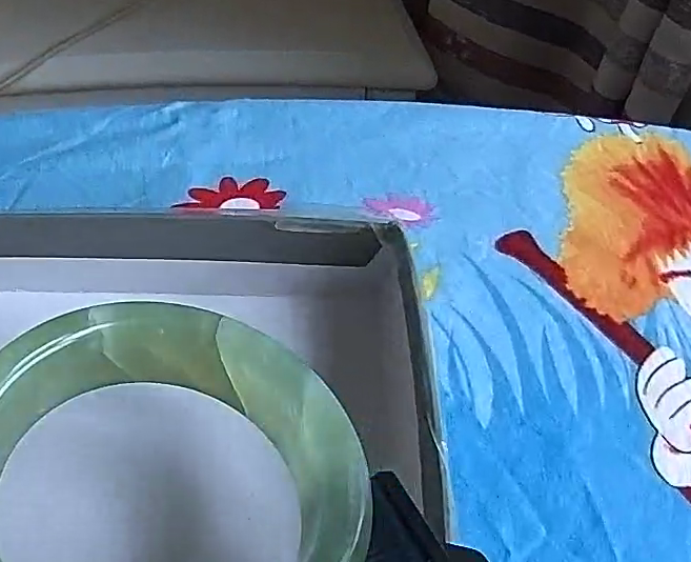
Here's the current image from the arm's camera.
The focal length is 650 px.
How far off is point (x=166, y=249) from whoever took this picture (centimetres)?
17.7
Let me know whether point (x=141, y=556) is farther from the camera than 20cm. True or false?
false
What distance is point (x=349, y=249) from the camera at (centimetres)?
18.1
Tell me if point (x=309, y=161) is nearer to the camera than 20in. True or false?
true
